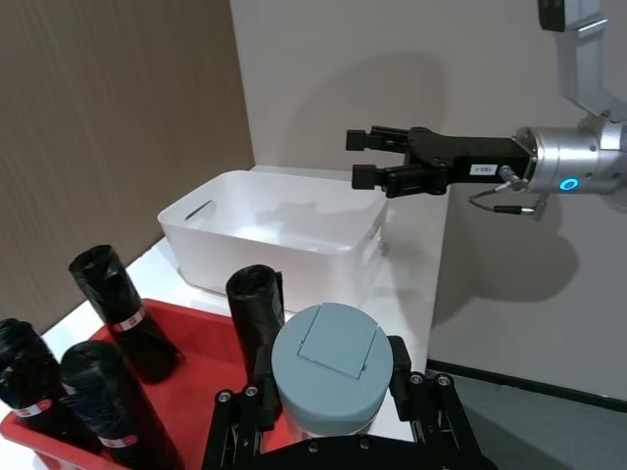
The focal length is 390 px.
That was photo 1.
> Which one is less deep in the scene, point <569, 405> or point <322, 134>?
Closer: point <322, 134>
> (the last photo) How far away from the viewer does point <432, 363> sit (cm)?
Approximately 120.4 cm.
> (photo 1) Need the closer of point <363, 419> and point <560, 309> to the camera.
Point <363, 419> is the nearer one.
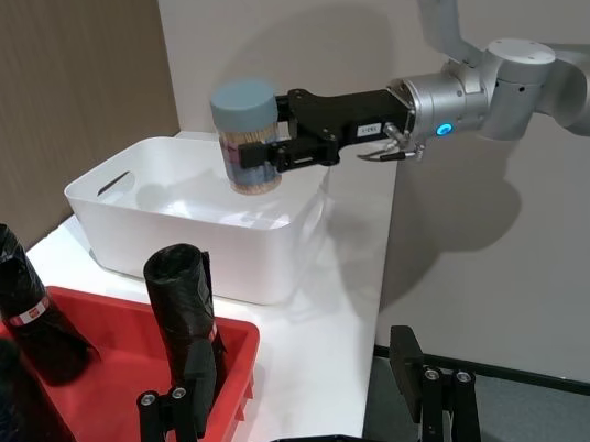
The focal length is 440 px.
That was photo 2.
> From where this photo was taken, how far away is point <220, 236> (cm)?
45.8 cm, roughly.
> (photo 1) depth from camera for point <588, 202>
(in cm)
Approximately 82.0 cm.
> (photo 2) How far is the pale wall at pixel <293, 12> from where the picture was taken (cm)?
The pale wall at pixel <293, 12> sits about 78.6 cm away.
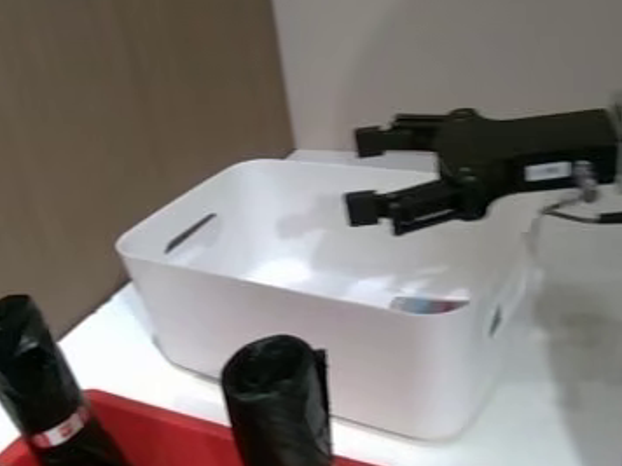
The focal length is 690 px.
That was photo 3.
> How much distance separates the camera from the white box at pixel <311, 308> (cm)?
The camera is 44.8 cm from the white box at pixel <311, 308>.
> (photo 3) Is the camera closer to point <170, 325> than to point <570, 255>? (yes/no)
yes
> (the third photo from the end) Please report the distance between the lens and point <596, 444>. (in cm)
Somewhere near 103.0 cm.
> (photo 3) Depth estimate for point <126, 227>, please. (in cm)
I'd estimate 71.7 cm.
